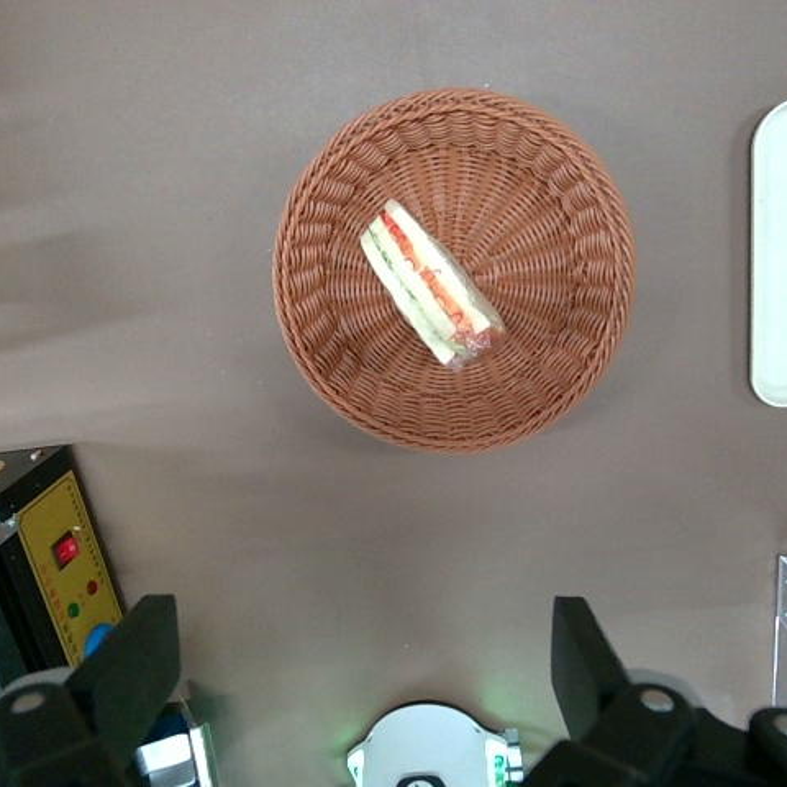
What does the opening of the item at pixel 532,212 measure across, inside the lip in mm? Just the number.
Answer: 272
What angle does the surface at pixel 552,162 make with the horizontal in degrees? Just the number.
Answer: 64
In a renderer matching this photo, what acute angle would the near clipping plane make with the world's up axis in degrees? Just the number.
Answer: 71
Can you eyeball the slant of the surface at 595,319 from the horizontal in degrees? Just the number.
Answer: 60
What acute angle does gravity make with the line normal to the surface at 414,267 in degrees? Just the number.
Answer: 42
